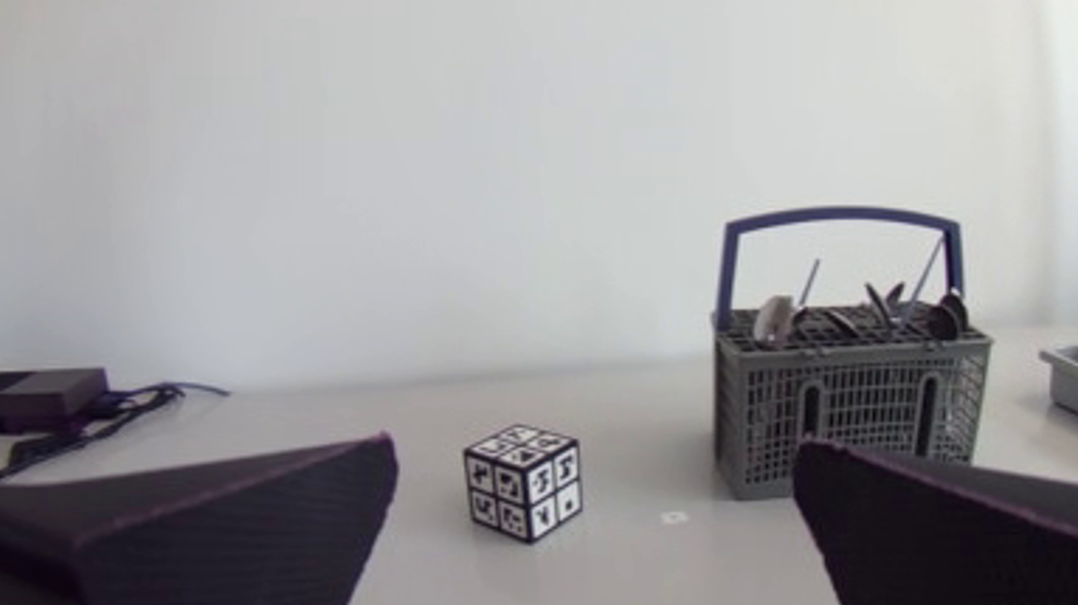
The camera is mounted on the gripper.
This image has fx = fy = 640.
Depth reading at the cube near (519, 482)? Measure in inches. Tell me briefly.
Estimated at 16.4 in.

What gripper opening do I need for the cube near (519, 482)? Measure in inches. Tell me briefly.
Best guess: 3.2 in.

Depth to the basket near (851, 400), please. Measure in inches. Tell me briefly.
17.7 in or so.

